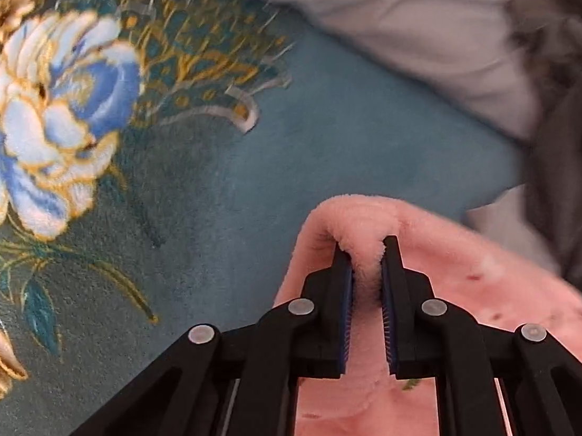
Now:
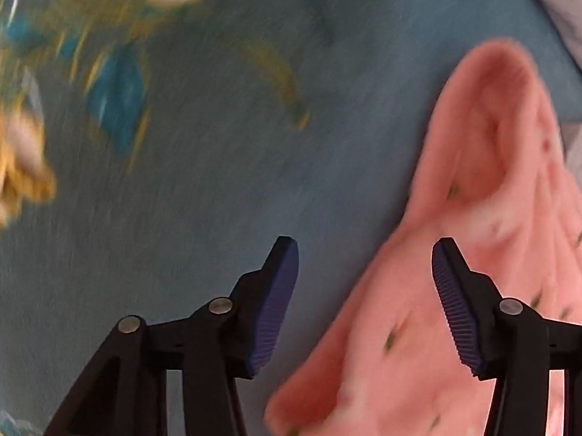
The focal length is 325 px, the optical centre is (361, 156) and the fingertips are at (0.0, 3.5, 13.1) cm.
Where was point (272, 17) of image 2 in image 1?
[112, 232]
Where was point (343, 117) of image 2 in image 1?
[185, 302]
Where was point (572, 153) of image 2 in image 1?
[492, 232]
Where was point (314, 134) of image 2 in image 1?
[166, 323]
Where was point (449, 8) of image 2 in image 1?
[278, 150]
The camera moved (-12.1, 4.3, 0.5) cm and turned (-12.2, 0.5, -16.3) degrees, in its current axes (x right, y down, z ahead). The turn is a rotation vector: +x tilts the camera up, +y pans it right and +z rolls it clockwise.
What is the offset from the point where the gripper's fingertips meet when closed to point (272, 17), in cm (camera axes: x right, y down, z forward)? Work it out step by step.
In image 1: (112, 232)
Lens distortion: too large to triangulate
Depth by eye ≈ 16.0 cm
Right of the camera ≈ -4.8 cm
Down from the camera ≈ -7.6 cm
Offset = (right, down, depth) - fingertips = (-4.8, -7.6, 16.0) - (0.0, 3.5, 13.1) = (-4.8, -11.1, 2.9) cm
Between the fingers? no
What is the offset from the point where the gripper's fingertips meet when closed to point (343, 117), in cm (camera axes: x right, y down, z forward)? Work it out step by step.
In image 1: (185, 302)
Lens distortion: too large to triangulate
Depth by eye ≈ 17.6 cm
Right of the camera = (x - centre x) · depth / focal length = (343 - 361) · 17.6 / 325 = -1.0 cm
Down from the camera = (y - centre y) · depth / focal length = (117 - 156) · 17.6 / 325 = -2.1 cm
Offset = (right, down, depth) - fingertips = (-1.0, -2.1, 17.6) - (0.0, 3.5, 13.1) = (-1.0, -5.6, 4.5) cm
Between the fingers? no
